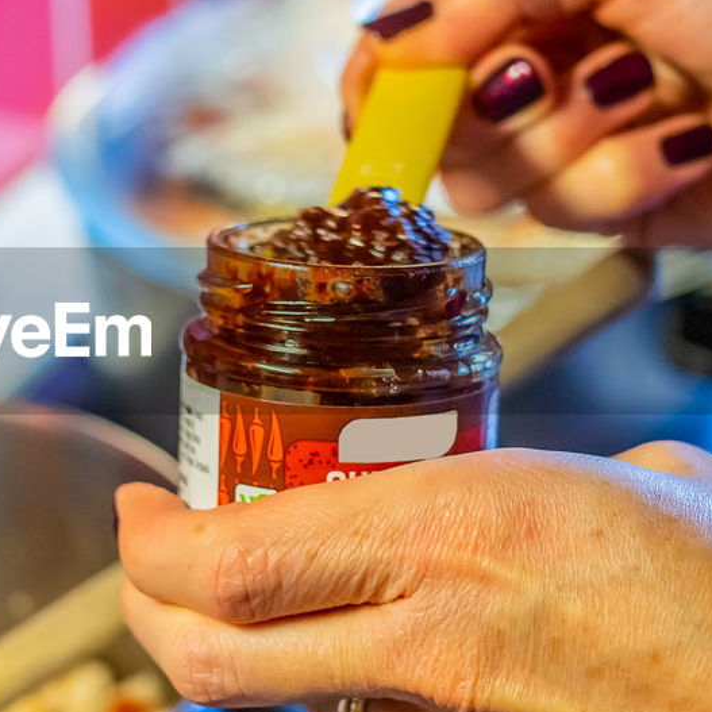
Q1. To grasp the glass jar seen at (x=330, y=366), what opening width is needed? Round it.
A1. 6cm.

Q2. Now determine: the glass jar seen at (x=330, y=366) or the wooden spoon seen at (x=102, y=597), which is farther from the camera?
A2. The wooden spoon.

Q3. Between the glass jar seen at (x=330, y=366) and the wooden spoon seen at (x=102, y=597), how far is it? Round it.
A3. 15cm.

